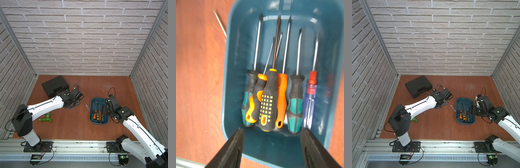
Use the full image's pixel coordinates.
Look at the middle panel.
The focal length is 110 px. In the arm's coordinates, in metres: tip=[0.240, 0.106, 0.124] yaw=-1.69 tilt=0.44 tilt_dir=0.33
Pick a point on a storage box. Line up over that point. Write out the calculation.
Storage box: pixel (232, 80)
Going straight down, the gripper lands at: (285, 103)
Offset right in the picture ≈ -0.091 m
Offset up in the picture ≈ 0.036 m
Picture right, in the arm's axes = (cos(yaw), sin(yaw)) = (cos(-1.69), sin(-1.69)) = (-0.119, -0.993)
Picture up, in the arm's axes = (-sin(yaw), cos(yaw)) = (0.993, -0.119)
Move = offset right × picture right + offset up × picture up = -0.091 × (-0.119, -0.993) + 0.036 × (0.993, -0.119) = (0.047, 0.086) m
New position = tip + move = (0.240, 0.106) + (0.047, 0.086) = (0.287, 0.192) m
Length of the move = √(0.047² + 0.086²) = 0.098 m
Lined up already (within 0.02 m)? 0.098 ≥ 0.02, so no
